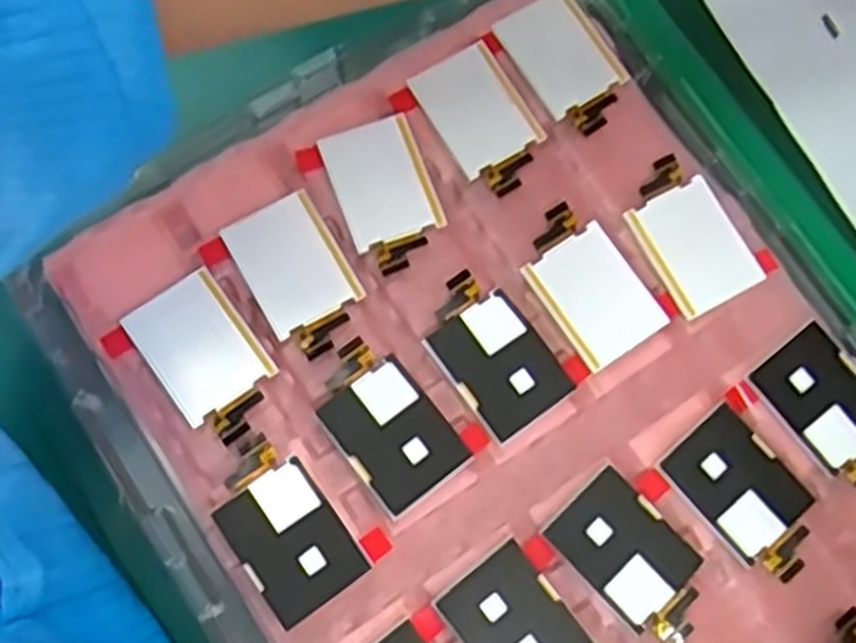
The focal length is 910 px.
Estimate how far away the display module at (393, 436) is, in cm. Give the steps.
Opposite edges: (352, 382), (434, 487)
Real size ~ 4.6 cm
Size in pixels = sqrt((434 - 352)**2 + (487 - 382)**2) = 133 px
Depth = focal length * real size / size in pixels = 910 * 4.6 / 133 = 31.5 cm
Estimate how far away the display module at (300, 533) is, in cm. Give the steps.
Opposite edges: (249, 483), (327, 602)
Real size ~ 4.8 cm
Size in pixels = sqrt((327 - 249)**2 + (602 - 483)**2) = 142 px
Depth = focal length * real size / size in pixels = 910 * 4.8 / 142 = 30.8 cm
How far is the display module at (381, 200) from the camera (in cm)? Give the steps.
Opposite edges: (341, 132), (393, 262)
Real size ~ 5.2 cm
Size in pixels = sqrt((393 - 341)**2 + (262 - 132)**2) = 140 px
Depth = focal length * real size / size in pixels = 910 * 5.2 / 140 = 33.8 cm
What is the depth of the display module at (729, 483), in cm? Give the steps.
Opposite edges: (690, 433), (783, 534)
Real size ~ 4.8 cm
Size in pixels = sqrt((783 - 690)**2 + (534 - 433)**2) = 137 px
Depth = focal length * real size / size in pixels = 910 * 4.8 / 137 = 31.9 cm
